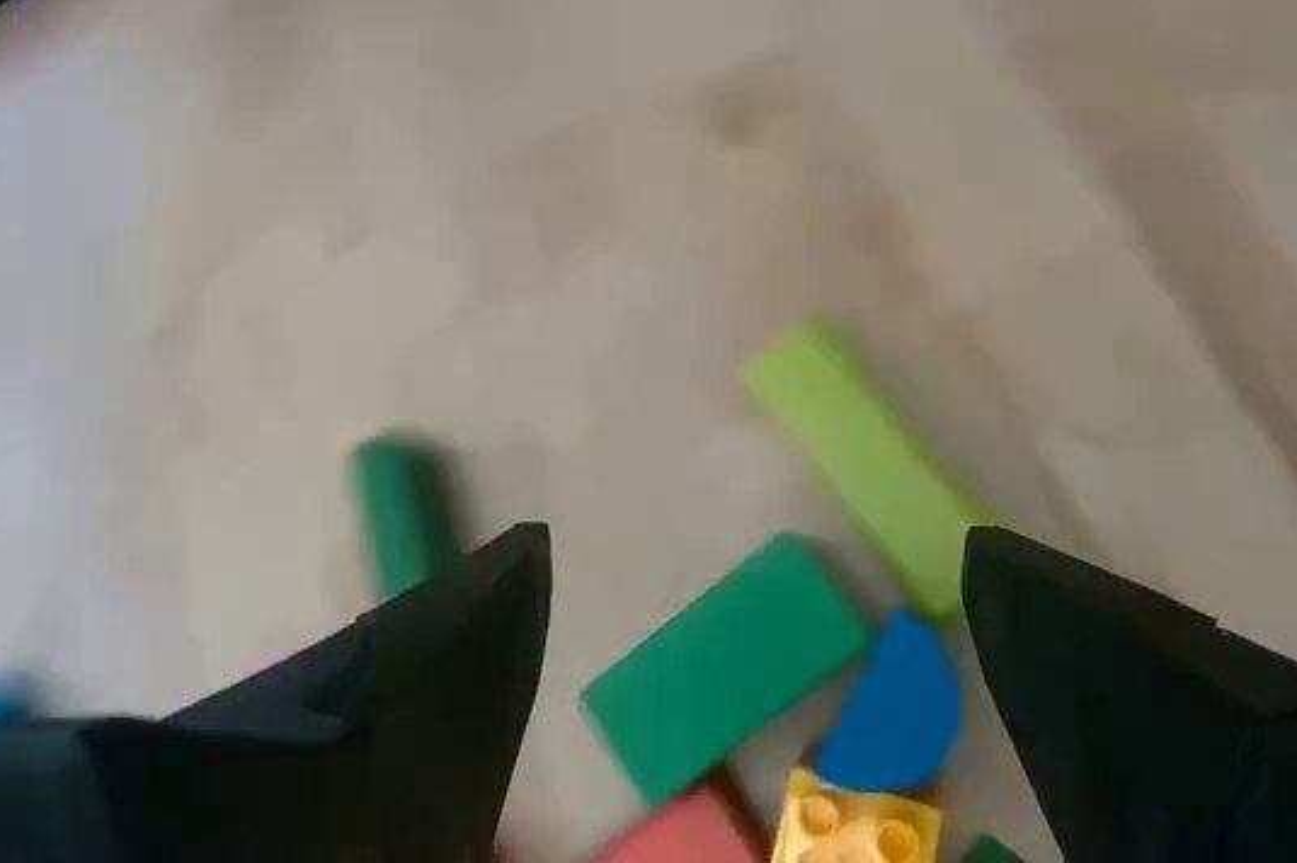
the blue half-round block at pixel x=883, y=752 width across - 0.02 m
longest side of the blue half-round block at pixel x=883, y=752 - 0.03 m
